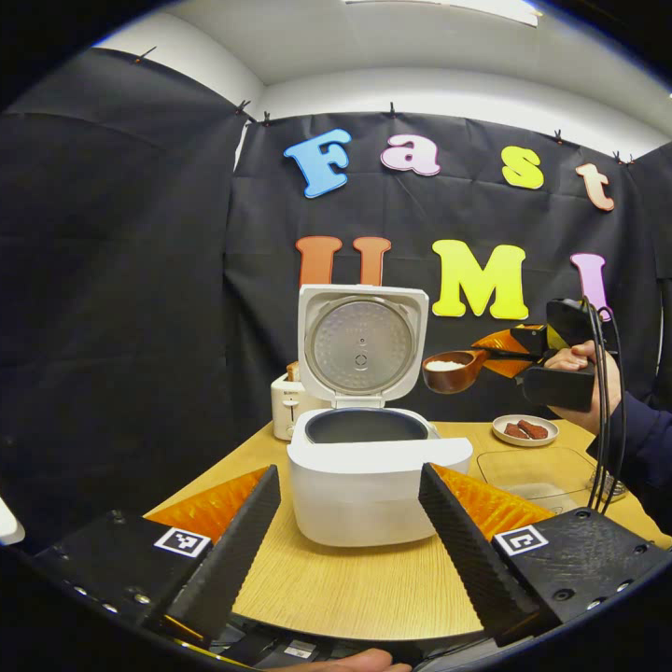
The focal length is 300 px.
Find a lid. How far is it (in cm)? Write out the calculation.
Position in the image: (362, 320)
Edge pixels: (299, 345), (423, 345)
Size in pixels = 423 - 299 = 124 px
Physical size ≈ 21.7 cm
Depth = focal length · physical size / size in pixels = 300 · 21.7 / 124 = 52.5 cm
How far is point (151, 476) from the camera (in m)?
0.687
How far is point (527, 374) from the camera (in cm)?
22.9
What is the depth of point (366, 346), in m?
0.512
